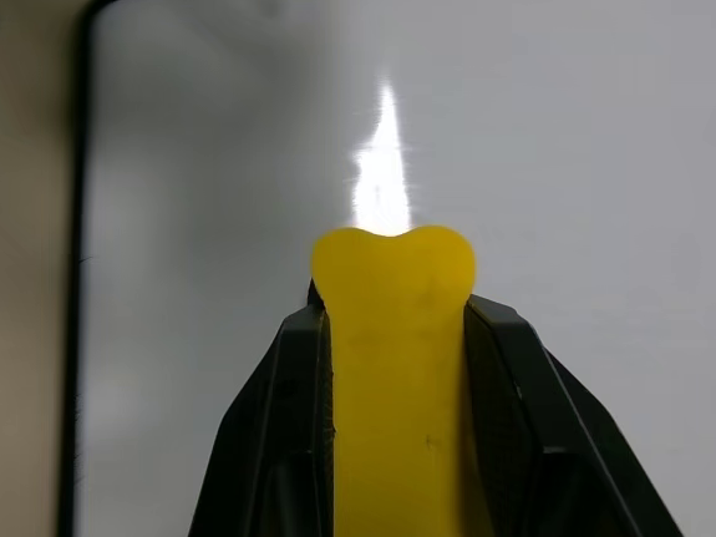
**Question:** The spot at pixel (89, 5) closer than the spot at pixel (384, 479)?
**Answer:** No.

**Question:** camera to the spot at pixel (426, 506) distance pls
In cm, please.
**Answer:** 8.1 cm.

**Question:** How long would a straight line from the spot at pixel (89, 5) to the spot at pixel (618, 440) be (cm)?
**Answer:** 17.0 cm.

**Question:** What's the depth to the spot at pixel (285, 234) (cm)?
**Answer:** 12.6 cm.

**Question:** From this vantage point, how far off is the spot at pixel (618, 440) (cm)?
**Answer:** 6.4 cm.

